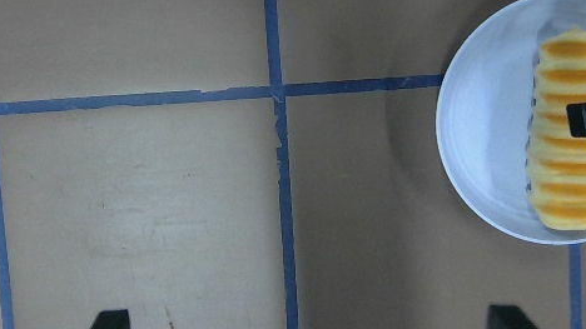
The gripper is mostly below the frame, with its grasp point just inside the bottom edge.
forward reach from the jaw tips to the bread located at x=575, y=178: 28cm.
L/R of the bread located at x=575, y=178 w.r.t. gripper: Right.
